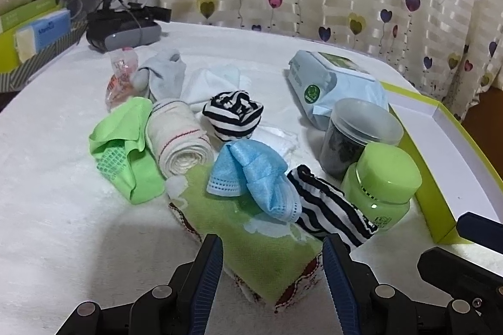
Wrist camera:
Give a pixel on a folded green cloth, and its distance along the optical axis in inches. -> (259, 245), 5.6 in
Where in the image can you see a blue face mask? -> (255, 176)
